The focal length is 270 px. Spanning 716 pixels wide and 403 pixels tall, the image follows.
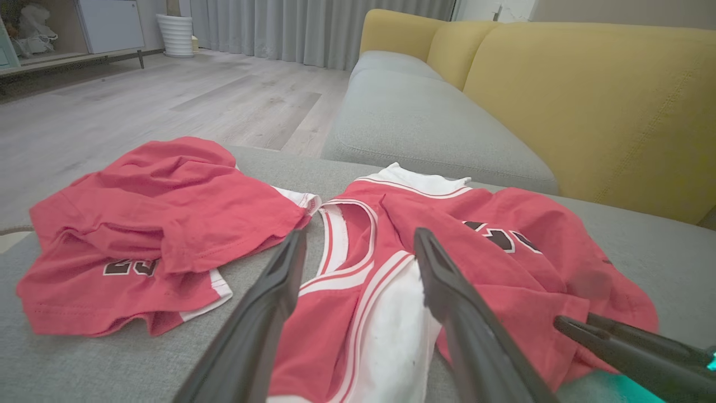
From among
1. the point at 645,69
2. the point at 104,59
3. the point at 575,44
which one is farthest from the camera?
the point at 104,59

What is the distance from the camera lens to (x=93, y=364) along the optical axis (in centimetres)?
15.8

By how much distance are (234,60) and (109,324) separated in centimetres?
350.4

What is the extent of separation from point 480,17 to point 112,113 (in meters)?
2.647

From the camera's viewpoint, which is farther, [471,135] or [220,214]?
[471,135]

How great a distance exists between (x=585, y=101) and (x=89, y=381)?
3.058 ft

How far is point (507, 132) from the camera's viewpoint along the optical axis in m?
0.813

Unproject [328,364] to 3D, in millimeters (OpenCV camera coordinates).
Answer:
(-17, 89, 161)

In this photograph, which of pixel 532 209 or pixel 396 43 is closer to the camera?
pixel 532 209

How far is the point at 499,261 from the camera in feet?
0.704

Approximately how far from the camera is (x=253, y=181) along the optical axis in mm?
295

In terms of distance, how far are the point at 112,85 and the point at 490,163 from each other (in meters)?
2.322

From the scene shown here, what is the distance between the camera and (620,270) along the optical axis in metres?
0.286

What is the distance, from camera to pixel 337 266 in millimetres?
238

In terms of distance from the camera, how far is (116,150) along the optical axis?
1.068m

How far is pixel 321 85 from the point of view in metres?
2.516

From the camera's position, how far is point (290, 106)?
185.4 cm

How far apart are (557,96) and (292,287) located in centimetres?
92.8

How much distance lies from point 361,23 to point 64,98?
112.64 inches

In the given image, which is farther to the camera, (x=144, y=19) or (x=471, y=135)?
(x=144, y=19)

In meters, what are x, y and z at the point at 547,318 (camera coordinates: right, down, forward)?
(0.133, 0.074, 0.189)

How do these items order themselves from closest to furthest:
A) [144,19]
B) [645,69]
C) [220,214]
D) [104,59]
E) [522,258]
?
1. [522,258]
2. [220,214]
3. [645,69]
4. [104,59]
5. [144,19]

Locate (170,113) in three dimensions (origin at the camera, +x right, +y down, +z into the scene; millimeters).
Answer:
(-1023, -549, 1463)
